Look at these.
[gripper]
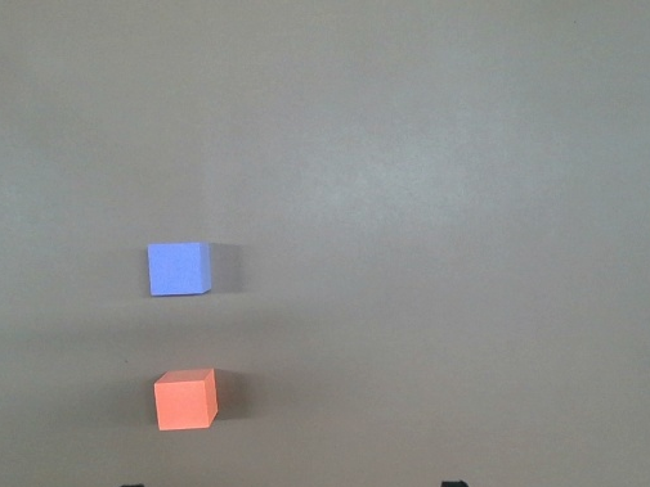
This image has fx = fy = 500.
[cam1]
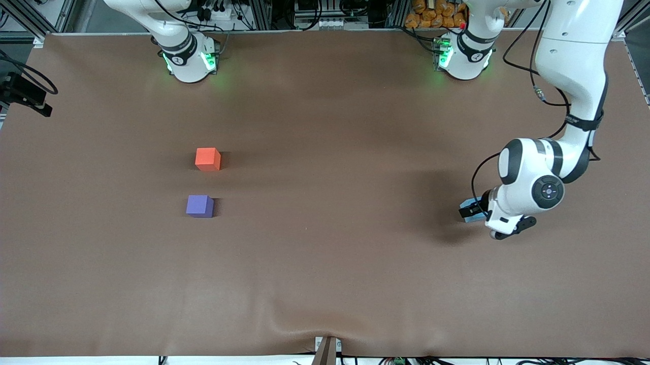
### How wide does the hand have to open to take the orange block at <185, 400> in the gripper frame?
about 7.6 cm

